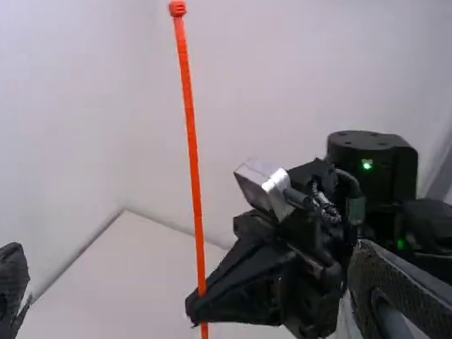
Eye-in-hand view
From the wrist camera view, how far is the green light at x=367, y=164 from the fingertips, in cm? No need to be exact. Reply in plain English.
The Euclidean distance from the gripper fingertips to the green light at x=367, y=164 is 23 cm.
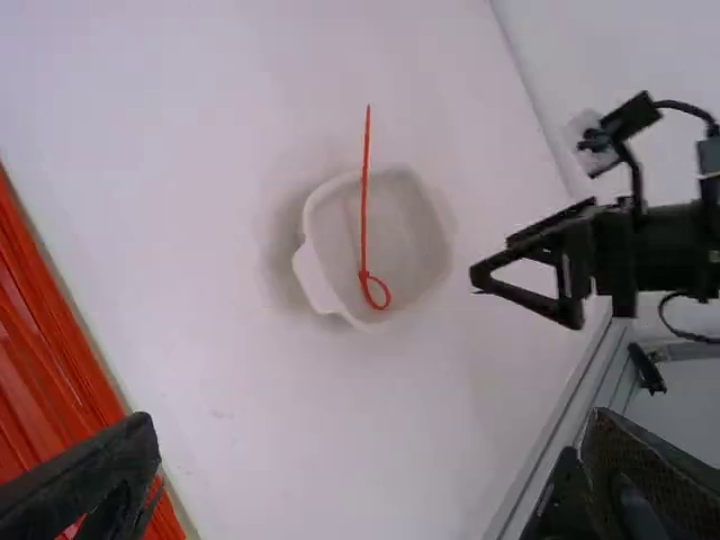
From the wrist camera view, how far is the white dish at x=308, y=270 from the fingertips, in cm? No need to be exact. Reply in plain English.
The Euclidean distance from the gripper fingertips to the white dish at x=308, y=270 is 27 cm.
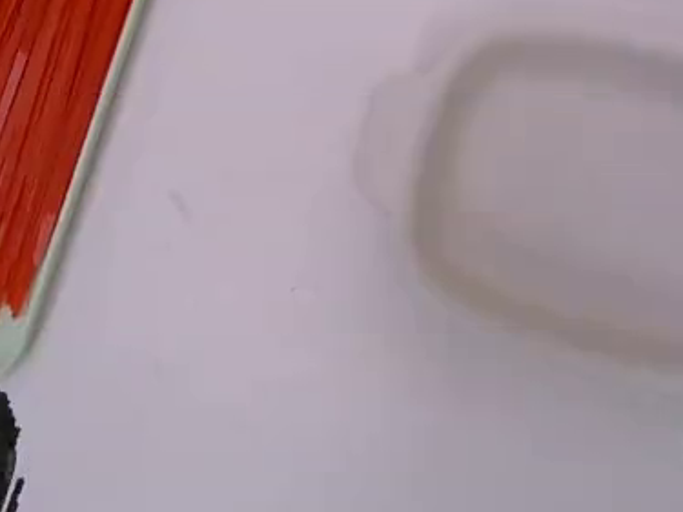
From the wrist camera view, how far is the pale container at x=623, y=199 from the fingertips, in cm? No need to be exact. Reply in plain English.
The Euclidean distance from the gripper fingertips to the pale container at x=623, y=199 is 28 cm.
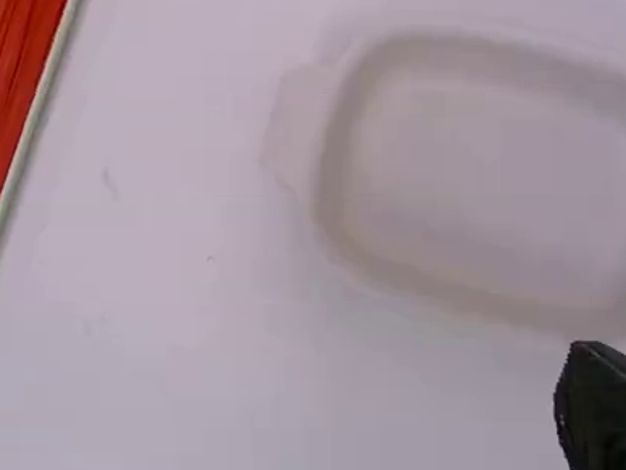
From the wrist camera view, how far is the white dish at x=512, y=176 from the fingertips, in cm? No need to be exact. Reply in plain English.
The Euclidean distance from the gripper fingertips to the white dish at x=512, y=176 is 28 cm.
